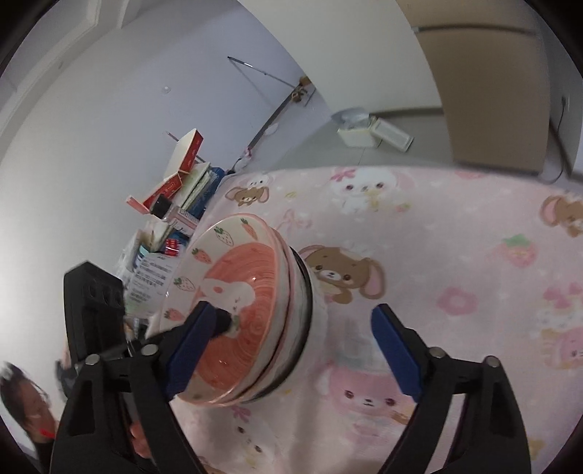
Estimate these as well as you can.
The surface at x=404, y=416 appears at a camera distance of 10 cm.
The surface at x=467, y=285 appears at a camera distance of 11 cm.
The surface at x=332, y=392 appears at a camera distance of 13 cm.
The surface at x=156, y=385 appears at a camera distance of 5 cm.
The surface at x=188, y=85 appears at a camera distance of 178 cm.
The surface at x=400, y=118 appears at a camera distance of 126 cm.
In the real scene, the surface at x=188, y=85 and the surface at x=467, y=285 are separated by 269 cm, point to point.
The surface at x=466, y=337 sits 10 cm from the camera.
